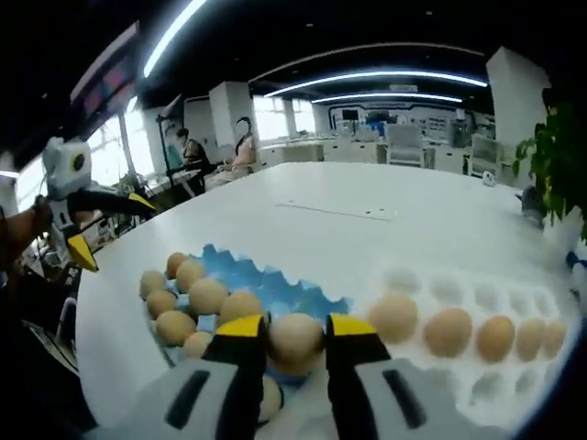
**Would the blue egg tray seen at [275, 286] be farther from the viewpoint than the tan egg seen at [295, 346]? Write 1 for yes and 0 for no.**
1

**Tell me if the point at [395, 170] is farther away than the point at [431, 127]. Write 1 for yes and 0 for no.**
0

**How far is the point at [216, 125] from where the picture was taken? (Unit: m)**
3.84

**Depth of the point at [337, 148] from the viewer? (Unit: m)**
2.47

